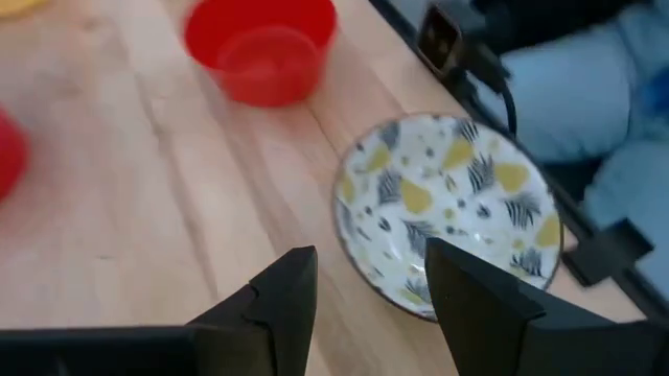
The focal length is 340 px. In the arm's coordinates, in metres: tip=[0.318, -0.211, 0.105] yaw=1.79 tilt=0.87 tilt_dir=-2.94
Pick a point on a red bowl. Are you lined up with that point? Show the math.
Red bowl: at (261, 52)
Going straight down, the gripper lands at: (351, 312)
Error right in the image ≈ -0.076 m
Error up in the image ≈ 0.222 m
Image right, in the arm's axes = (cos(yaw), sin(yaw)) = (cos(1.79), sin(1.79)) = (-0.217, 0.976)
Image up, in the arm's axes = (-sin(yaw), cos(yaw)) = (-0.976, -0.217)
Move = error right * image right + error up * image up = -0.076 * (-0.217, 0.976) + 0.222 * (-0.976, -0.217) = (-0.200, -0.122) m
Goal = tip + move = (0.318, -0.211) + (-0.200, -0.122) = (0.118, -0.333) m
Length of the move = sqrt((-0.200)^2 + (-0.122)^2) = 0.234 m
Lined up (within 0.02 m)? 0.234 >= 0.02, so no
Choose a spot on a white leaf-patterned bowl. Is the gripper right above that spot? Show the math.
White leaf-patterned bowl: at (450, 209)
Going straight down, the gripper lands at: (351, 312)
Error right in the image ≈ 0.067 m
Error up in the image ≈ 0.063 m
Image right, in the arm's axes = (cos(yaw), sin(yaw)) = (cos(1.79), sin(1.79)) = (-0.217, 0.976)
Image up, in the arm's axes = (-sin(yaw), cos(yaw)) = (-0.976, -0.217)
Move = error right * image right + error up * image up = 0.067 * (-0.217, 0.976) + 0.063 * (-0.976, -0.217) = (-0.076, 0.052) m
Goal = tip + move = (0.318, -0.211) + (-0.076, 0.052) = (0.242, -0.159) m
Length of the move = sqrt((-0.076)^2 + 0.052^2) = 0.092 m
Lined up (within 0.02 m)? 0.092 >= 0.02, so no
